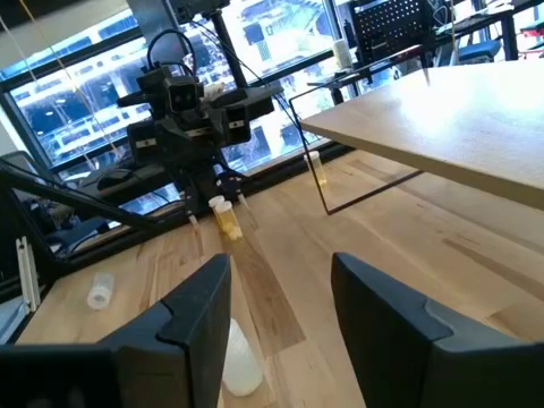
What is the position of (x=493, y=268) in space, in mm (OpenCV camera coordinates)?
(206, 60, 350)

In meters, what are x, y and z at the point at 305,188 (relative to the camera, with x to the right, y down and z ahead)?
(0.062, -0.029, 0.694)

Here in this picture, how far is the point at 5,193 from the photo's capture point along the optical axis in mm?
651

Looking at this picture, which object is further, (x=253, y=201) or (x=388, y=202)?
(x=253, y=201)

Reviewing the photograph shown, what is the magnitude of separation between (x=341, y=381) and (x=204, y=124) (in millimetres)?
435

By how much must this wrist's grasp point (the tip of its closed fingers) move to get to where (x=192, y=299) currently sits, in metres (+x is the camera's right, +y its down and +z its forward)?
(-0.021, 0.001, -0.036)

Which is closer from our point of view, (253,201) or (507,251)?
(507,251)

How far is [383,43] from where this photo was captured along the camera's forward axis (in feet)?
8.73

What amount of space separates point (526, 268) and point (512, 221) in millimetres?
81

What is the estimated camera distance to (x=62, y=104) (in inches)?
127.34

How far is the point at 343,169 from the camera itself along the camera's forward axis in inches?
28.18

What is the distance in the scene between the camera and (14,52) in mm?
3029

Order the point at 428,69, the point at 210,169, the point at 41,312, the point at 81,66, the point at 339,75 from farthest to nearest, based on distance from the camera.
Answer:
1. the point at 81,66
2. the point at 339,75
3. the point at 210,169
4. the point at 41,312
5. the point at 428,69

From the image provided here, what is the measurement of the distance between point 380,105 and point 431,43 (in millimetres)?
2761

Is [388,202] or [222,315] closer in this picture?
[222,315]

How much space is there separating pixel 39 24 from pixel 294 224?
3.60 meters

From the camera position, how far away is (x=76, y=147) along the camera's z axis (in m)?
3.35

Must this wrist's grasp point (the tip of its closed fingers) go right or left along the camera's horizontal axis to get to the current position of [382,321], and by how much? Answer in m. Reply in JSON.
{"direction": "right", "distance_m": 0.018}

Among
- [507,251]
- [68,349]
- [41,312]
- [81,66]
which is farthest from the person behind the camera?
[81,66]

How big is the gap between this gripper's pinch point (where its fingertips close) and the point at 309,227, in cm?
44.2

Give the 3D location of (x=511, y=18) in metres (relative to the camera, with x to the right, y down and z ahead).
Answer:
(1.806, -1.401, 2.843)

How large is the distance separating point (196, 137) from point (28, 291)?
421 mm

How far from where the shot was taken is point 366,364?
83 millimetres

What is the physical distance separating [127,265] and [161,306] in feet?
2.09

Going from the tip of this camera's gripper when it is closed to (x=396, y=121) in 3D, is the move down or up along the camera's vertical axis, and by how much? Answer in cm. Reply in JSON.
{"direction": "up", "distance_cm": 9.6}

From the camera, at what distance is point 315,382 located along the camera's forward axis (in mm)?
299

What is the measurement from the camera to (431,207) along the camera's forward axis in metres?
0.48
